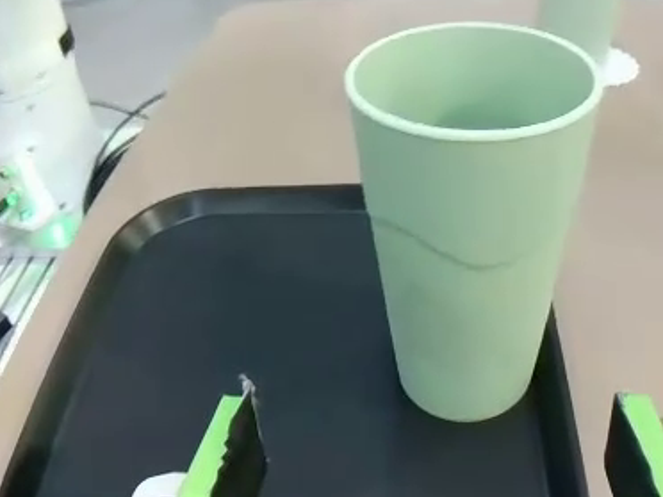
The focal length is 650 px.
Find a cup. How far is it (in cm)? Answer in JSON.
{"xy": [439, 91], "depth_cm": 25.3}
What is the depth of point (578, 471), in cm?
25.1
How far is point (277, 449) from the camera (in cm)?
28.1
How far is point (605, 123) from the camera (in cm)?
49.4
